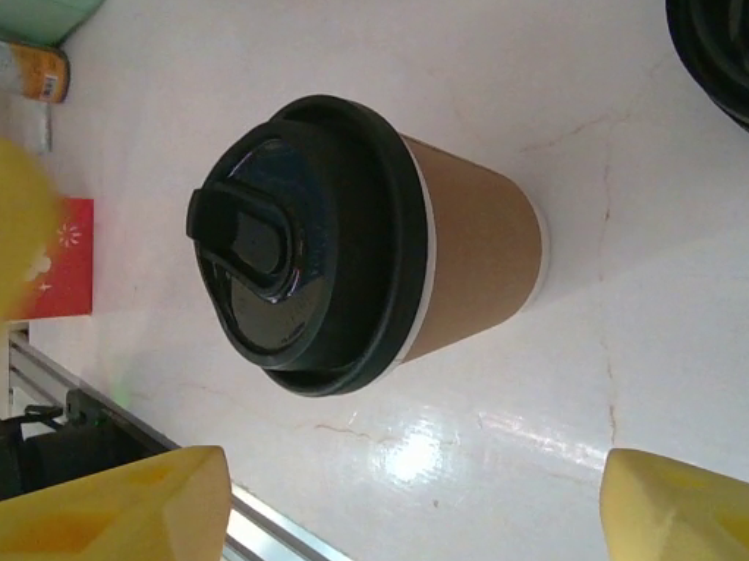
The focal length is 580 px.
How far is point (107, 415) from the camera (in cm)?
49.8
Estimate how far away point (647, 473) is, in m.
0.08
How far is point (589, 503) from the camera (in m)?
0.22
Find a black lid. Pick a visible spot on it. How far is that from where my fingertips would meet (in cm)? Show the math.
Where the fingertips would meet: at (415, 475), depth ≈ 9.4 cm
Black lid: at (308, 221), depth ≈ 14.9 cm
Ahead = object depth − fingertip depth = 14.9 − 9.4 = 5.5 cm
Right of the fingertips ≈ -2.7 cm
Down from the fingertips ≈ -4.6 cm
Straight-line distance = √(ahead² + right² + down²) = √(5.5² + (-2.7)² + (-4.6)²) = 7.7 cm
